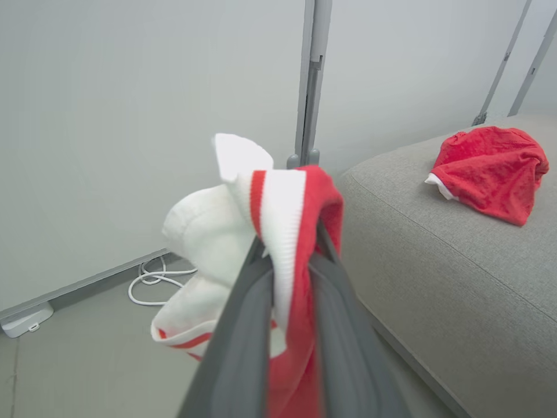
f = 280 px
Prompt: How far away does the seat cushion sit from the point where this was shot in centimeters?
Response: 36.4cm

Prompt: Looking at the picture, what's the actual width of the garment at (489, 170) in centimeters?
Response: 15.9cm

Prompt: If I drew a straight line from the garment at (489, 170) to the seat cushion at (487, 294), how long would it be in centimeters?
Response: 18.3cm

